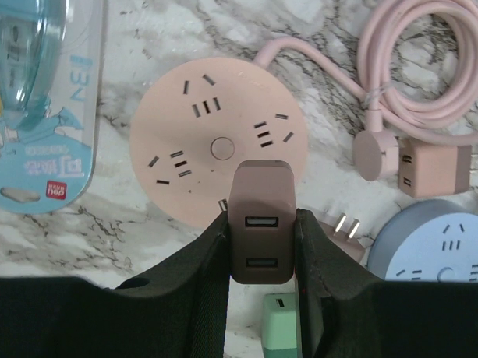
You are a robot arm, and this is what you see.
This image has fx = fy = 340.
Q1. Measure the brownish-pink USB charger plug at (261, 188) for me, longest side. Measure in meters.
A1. 0.052 meters

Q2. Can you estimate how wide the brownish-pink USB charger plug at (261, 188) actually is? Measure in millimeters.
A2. 24 millimeters

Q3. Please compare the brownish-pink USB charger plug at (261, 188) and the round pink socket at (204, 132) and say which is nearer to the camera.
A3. the brownish-pink USB charger plug

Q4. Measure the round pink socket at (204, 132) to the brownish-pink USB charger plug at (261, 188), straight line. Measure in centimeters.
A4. 9.0 centimeters

